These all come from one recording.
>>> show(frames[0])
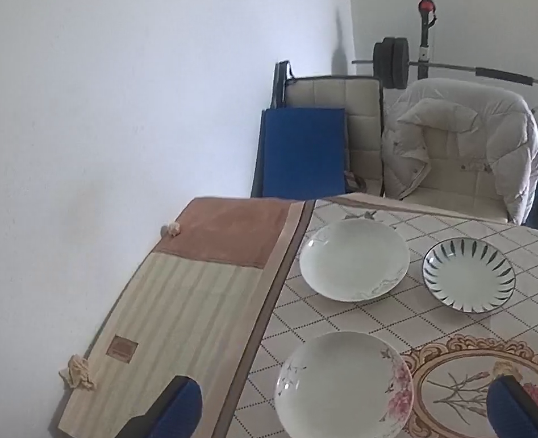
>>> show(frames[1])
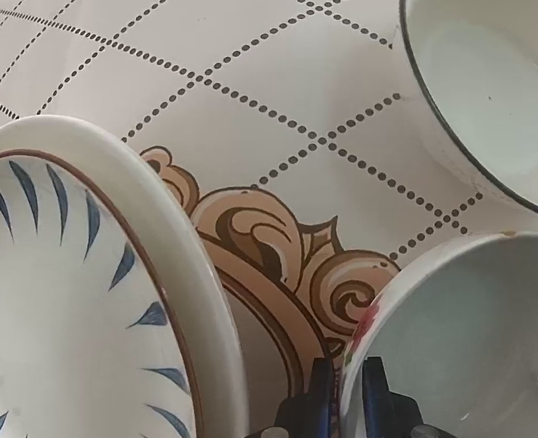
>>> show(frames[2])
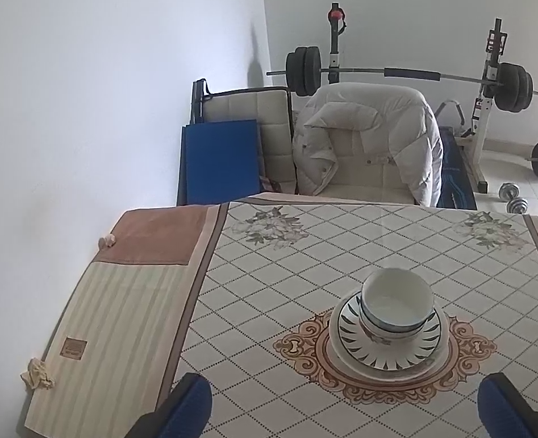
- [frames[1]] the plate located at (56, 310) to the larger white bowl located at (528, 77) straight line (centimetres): 24.8
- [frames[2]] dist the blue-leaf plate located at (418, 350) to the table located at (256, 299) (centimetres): 33.2
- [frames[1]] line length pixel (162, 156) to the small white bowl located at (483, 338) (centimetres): 16.1
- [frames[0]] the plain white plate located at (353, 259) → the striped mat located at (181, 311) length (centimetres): 36.1
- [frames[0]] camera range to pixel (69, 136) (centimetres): 59.0
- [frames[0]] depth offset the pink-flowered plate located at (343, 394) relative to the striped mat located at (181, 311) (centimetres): -21.2
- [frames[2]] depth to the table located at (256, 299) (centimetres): 68.9
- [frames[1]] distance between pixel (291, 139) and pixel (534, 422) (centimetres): 16.6
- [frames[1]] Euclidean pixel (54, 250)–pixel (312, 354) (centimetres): 12.2
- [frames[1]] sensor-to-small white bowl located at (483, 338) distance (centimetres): 12.1
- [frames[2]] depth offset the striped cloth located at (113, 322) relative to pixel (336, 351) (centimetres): 19.2
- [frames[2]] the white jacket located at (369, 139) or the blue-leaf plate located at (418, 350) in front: blue-leaf plate
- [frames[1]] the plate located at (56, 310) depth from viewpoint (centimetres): 13.2
